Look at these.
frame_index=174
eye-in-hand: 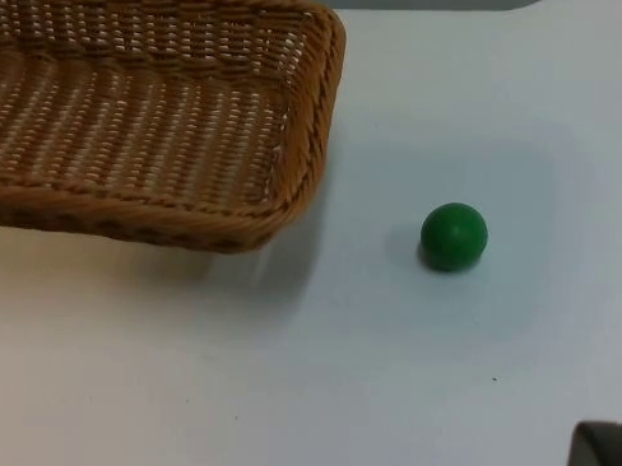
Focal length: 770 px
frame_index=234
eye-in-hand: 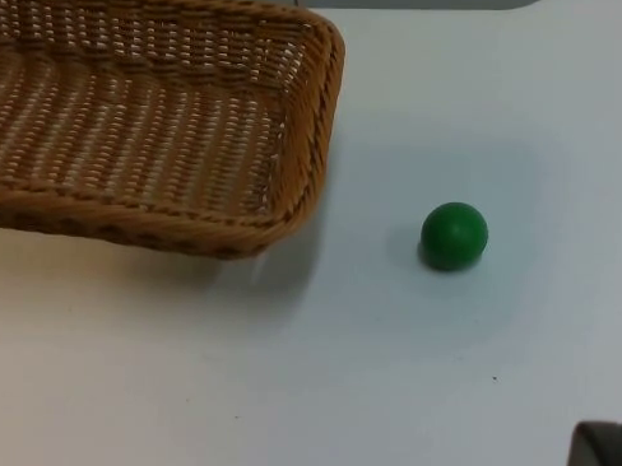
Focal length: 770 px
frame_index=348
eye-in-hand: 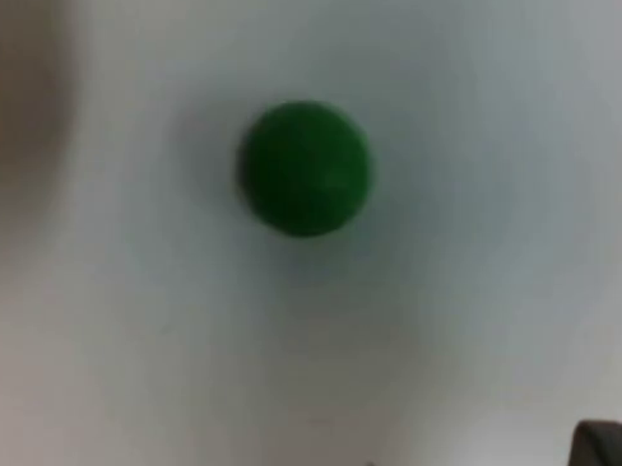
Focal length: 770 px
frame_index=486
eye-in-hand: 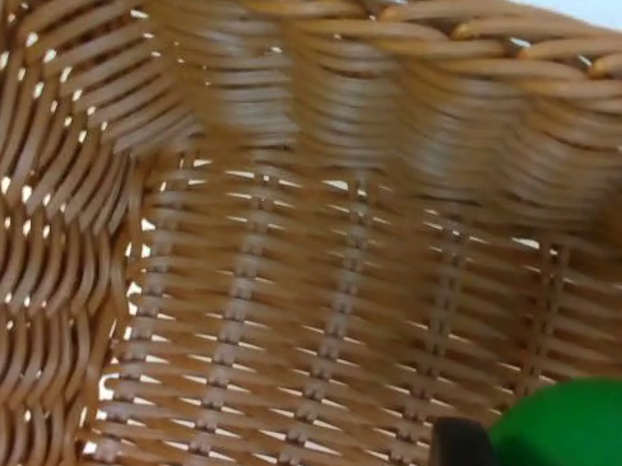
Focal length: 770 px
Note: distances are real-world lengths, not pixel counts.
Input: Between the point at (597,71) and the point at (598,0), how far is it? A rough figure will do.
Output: 18 cm.
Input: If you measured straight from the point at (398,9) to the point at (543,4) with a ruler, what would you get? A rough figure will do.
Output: 18 cm.
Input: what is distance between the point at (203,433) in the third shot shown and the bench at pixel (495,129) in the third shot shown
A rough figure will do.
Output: 15 cm.
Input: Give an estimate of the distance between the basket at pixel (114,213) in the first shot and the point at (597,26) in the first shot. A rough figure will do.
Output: 48 cm.
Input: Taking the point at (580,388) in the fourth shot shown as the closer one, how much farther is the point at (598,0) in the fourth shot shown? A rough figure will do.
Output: 18 cm.
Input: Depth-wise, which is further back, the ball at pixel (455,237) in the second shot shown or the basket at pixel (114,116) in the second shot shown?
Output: The basket.
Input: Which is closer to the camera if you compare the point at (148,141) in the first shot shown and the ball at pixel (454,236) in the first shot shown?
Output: The ball at pixel (454,236) in the first shot shown.
